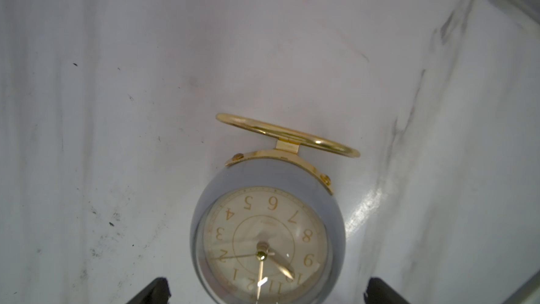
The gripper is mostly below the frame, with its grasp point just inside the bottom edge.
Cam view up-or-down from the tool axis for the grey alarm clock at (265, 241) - Up.
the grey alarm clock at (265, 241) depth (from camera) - 10.6 cm.
